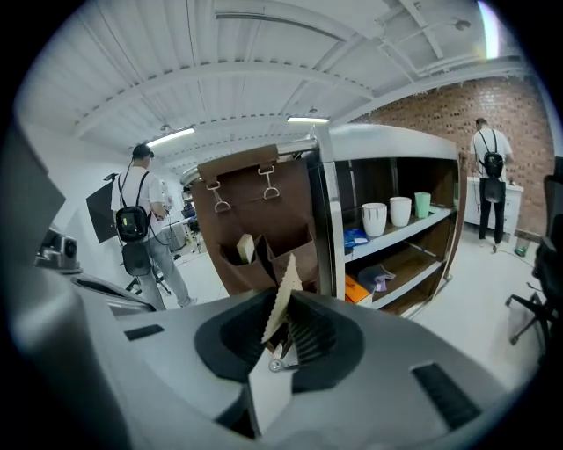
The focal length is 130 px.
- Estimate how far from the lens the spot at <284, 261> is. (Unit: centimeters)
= 25.0
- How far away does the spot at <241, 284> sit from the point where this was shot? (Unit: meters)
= 0.293
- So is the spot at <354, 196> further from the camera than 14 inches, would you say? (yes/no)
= Yes
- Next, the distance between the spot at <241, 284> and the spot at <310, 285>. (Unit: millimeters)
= 191
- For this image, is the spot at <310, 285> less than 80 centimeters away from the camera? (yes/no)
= Yes
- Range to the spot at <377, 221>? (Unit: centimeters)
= 34.3
